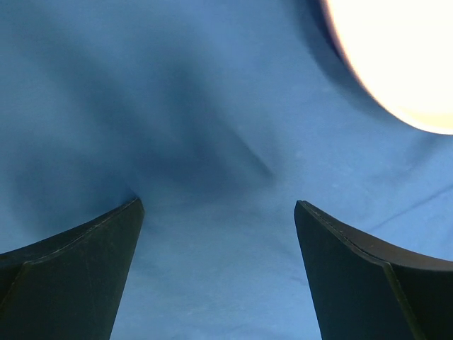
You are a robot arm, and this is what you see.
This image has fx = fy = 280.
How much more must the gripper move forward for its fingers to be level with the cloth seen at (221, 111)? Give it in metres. 0.034 m in the pointing direction.
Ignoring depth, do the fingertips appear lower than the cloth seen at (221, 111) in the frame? Yes.
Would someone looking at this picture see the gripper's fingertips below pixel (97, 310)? No.
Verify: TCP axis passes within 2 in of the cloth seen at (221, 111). Yes.
